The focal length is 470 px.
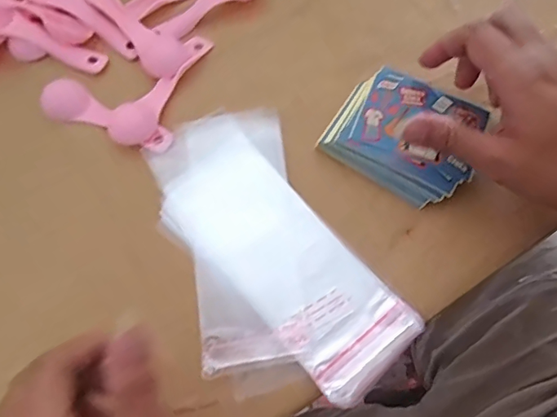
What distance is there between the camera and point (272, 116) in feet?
1.190

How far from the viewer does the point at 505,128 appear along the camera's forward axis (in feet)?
0.927

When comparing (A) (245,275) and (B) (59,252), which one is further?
(B) (59,252)

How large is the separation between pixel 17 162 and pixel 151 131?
0.106 metres

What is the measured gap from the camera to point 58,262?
0.361m

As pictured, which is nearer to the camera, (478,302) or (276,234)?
(276,234)

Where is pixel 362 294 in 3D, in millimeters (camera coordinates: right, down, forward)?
(56, 57, 311)

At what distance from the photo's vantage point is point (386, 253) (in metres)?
0.321

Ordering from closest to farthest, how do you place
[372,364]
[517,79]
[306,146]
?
[517,79]
[372,364]
[306,146]

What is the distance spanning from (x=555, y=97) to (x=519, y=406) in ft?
1.021

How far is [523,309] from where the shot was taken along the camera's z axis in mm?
477

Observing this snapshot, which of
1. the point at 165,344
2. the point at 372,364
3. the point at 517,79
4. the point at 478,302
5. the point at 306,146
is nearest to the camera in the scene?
the point at 517,79

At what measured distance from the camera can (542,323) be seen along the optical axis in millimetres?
472

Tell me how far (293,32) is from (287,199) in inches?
5.96

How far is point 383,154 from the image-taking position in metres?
0.331

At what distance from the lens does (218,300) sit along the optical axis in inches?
12.62

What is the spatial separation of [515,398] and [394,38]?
1.150 ft

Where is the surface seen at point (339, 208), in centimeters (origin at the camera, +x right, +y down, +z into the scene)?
(4.4, 0.0, 33.3)

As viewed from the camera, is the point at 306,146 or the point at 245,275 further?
the point at 306,146

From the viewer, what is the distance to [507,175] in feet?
0.900

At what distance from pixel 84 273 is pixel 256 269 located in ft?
0.424

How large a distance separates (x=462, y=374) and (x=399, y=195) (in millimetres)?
264

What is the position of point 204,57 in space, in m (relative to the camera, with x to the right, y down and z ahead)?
(-0.060, -0.124, 0.391)
